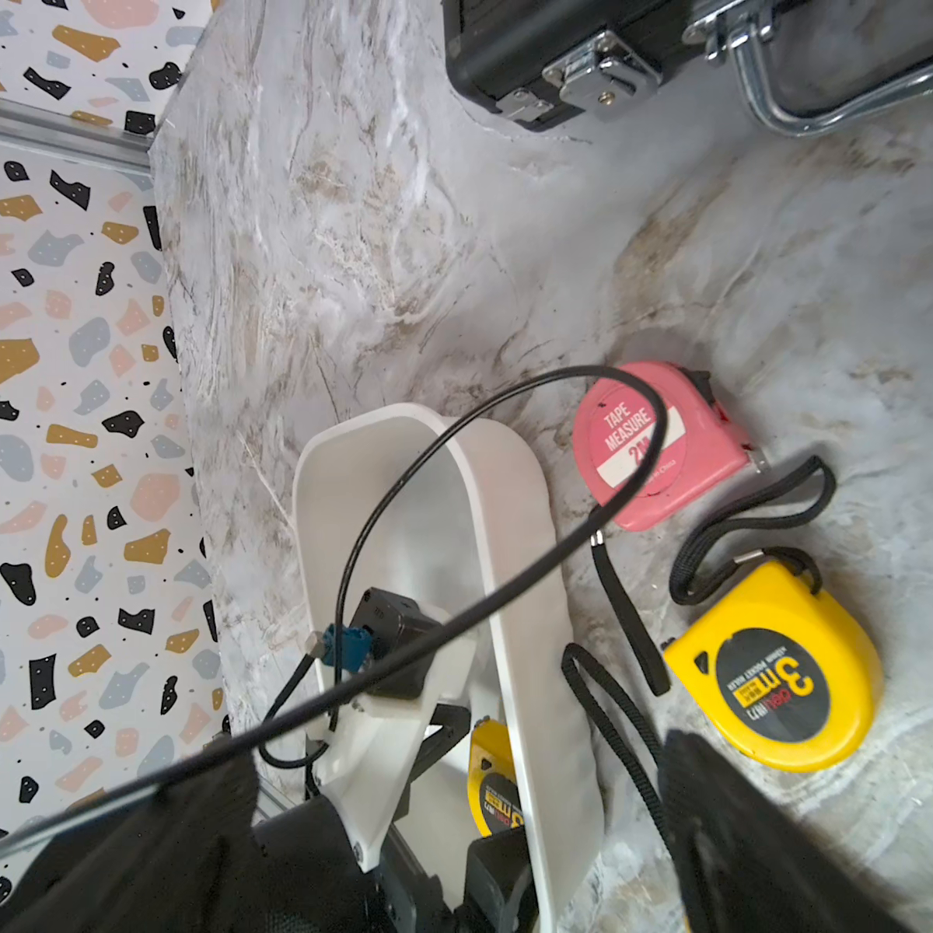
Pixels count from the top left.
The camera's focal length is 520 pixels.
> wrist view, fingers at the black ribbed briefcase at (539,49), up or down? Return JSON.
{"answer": "up"}
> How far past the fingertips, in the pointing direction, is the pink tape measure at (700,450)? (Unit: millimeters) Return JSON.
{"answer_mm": 110}
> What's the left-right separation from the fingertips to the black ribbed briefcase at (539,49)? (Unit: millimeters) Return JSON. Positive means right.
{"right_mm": 26}
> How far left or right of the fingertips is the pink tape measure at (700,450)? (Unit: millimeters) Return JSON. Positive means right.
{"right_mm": 86}
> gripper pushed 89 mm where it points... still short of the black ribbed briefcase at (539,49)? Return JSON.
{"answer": true}
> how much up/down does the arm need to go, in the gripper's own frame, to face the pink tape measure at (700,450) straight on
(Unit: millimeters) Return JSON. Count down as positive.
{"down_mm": -7}
